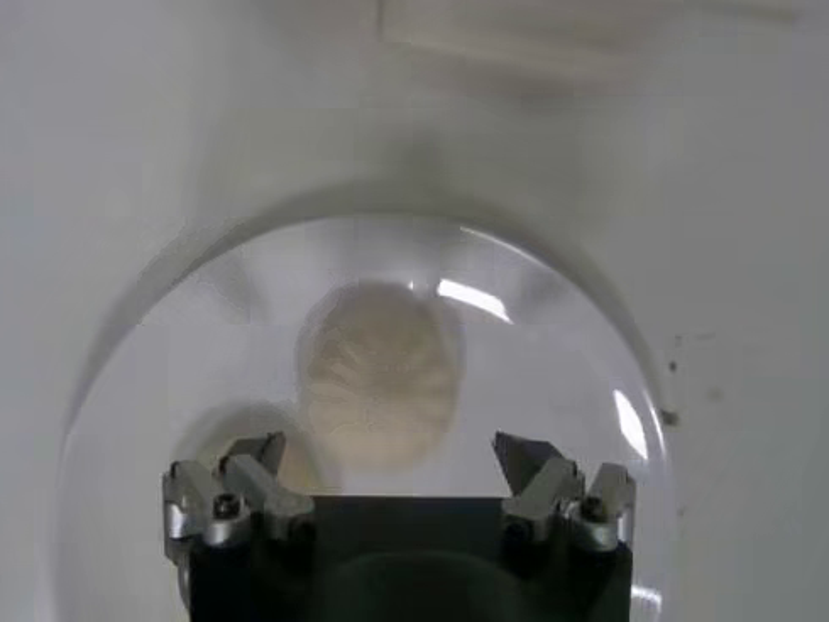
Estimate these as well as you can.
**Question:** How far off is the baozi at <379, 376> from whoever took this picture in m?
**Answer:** Approximately 0.29 meters.

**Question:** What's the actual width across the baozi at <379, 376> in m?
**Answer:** Probably around 0.09 meters.

